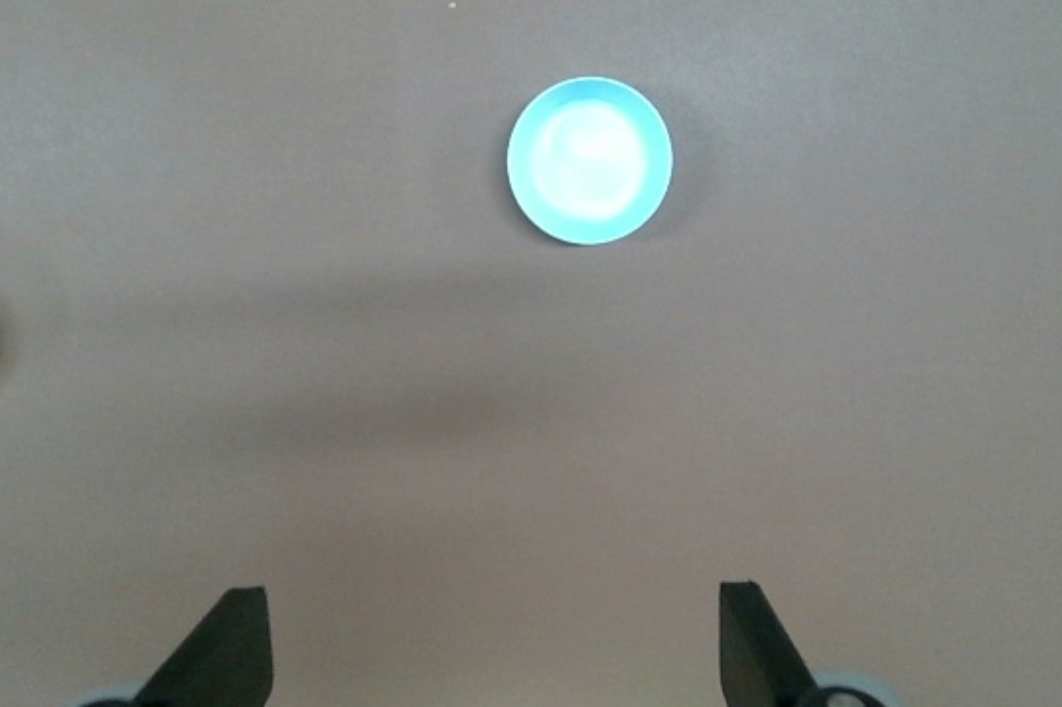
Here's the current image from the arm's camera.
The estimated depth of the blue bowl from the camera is 59.1 cm.
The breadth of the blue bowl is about 12.3 cm.
